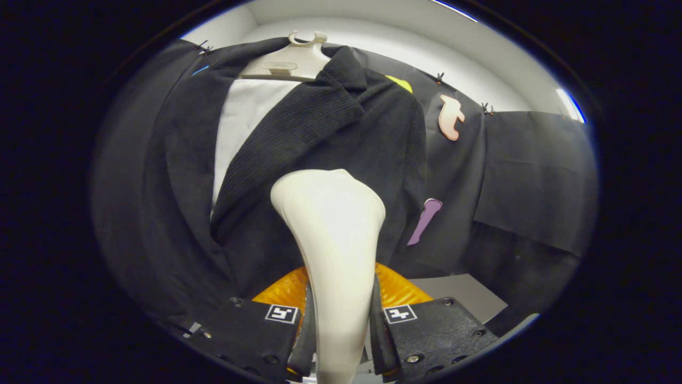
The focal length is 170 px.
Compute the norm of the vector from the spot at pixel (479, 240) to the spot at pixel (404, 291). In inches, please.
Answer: 38.5 in.
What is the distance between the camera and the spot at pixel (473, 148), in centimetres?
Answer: 71.8 cm.
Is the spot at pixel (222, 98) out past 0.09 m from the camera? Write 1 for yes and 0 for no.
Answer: 1
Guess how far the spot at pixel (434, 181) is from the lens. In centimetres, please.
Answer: 71.4 cm.
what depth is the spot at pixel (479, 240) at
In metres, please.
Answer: 0.735 m.
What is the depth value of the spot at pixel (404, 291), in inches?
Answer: 3.5 in.
